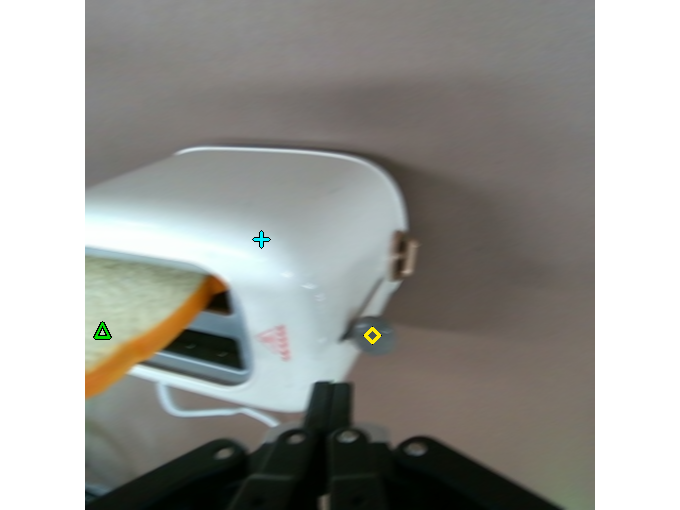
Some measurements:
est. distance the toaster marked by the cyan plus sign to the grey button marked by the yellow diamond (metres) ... 0.079
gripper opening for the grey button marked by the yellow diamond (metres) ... 0.024
